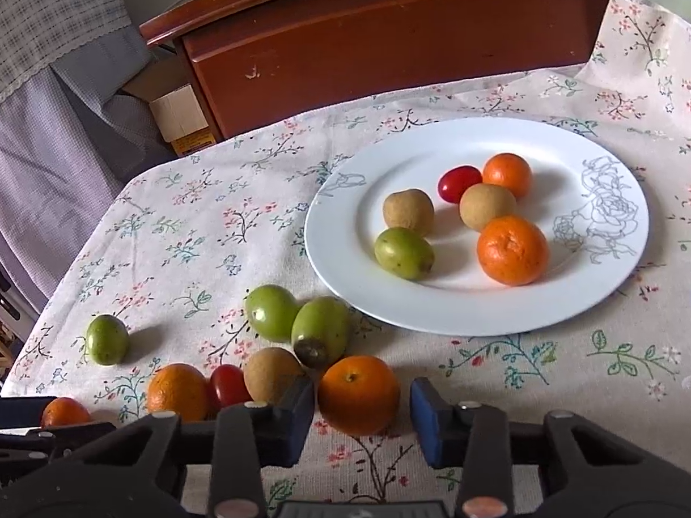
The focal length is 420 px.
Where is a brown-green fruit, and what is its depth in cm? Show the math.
Pixel: (408, 208)
Edge pixels: (383, 203), (433, 216)
Size in the image = √((433 − 383)² + (216 − 203)²) = 52 px
True size ≈ 2.8 cm
Depth = focal length × true size / size in the image = 420 × 2.8 / 52 = 22.6 cm
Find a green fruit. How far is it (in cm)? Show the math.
Pixel: (319, 334)
Edge pixels: (314, 368), (326, 296)
Size in the image = √((326 − 314)² + (368 − 296)²) = 73 px
True size ≈ 3.3 cm
Depth = focal length × true size / size in the image = 420 × 3.3 / 73 = 19.0 cm
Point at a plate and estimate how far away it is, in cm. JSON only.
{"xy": [587, 203], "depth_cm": 22.0}
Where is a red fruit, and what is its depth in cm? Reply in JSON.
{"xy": [452, 186], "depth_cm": 24.0}
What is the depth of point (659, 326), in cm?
15.8
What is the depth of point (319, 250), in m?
0.234
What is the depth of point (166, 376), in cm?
17.7
